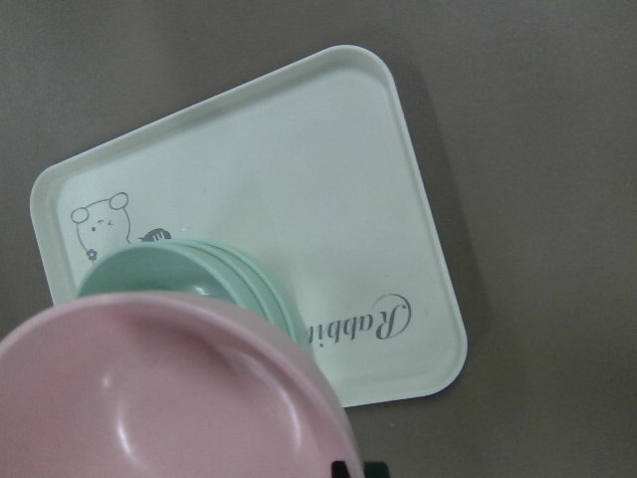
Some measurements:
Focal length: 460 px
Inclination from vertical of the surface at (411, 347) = 90 deg
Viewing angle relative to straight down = 19 deg
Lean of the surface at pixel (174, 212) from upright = 90 deg
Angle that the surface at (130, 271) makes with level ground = 48 deg
